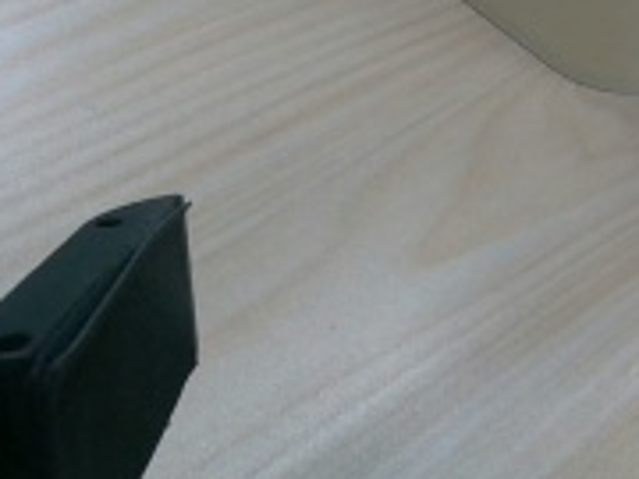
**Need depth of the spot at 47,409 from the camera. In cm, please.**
6.9

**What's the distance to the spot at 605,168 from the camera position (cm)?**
19.5

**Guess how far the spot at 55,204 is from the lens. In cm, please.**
18.2

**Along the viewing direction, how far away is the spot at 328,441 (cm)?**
15.3

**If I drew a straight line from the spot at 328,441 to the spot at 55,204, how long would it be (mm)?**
83

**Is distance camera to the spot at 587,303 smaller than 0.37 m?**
yes

